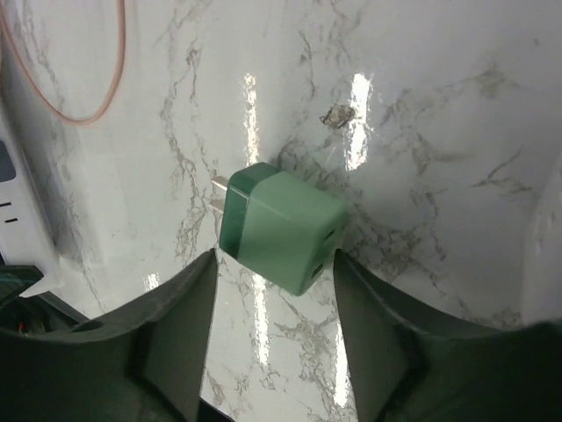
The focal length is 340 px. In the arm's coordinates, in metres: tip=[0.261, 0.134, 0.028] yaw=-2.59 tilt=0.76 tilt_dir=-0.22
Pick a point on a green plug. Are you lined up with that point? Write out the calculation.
Green plug: at (282, 228)
Where the gripper would land if lowered straight down: (275, 259)
Gap right in the image ≈ 0.013 m
Gap up in the image ≈ 0.023 m
Image right, in the arm's axes = (cos(yaw), sin(yaw)) = (cos(-2.59), sin(-2.59)) = (-0.852, -0.524)
Image up, in the arm's axes = (-sin(yaw), cos(yaw)) = (0.524, -0.852)
Move = gap right * image right + gap up * image up = 0.013 * (-0.852, -0.524) + 0.023 * (0.524, -0.852) = (0.001, -0.026) m
Goal = tip + move = (0.261, 0.134) + (0.001, -0.026) = (0.262, 0.108) m
Length of the move = sqrt(0.001^2 + (-0.026)^2) = 0.026 m
Lined up (within 0.02 m)? 0.026 >= 0.02, so no
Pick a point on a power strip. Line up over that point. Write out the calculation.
Power strip: at (26, 243)
Where the gripper would land if lowered straight down: (275, 259)
Gap right in the image ≈ -0.226 m
Gap up in the image ≈ -0.044 m (as if seen from straight overhead; perspective puts the point's pixel above the landing spot)
Image right, in the arm's axes = (cos(yaw), sin(yaw)) = (cos(-2.59), sin(-2.59)) = (-0.852, -0.524)
Image up, in the arm's axes = (-sin(yaw), cos(yaw)) = (0.524, -0.852)
Move = gap right * image right + gap up * image up = -0.226 * (-0.852, -0.524) + (-0.044) * (0.524, -0.852) = (0.169, 0.156) m
Goal = tip + move = (0.261, 0.134) + (0.169, 0.156) = (0.430, 0.290) m
Length of the move = sqrt(0.169^2 + 0.156^2) = 0.230 m
Lined up before moving (within 0.02 m)? 0.230 >= 0.02, so no
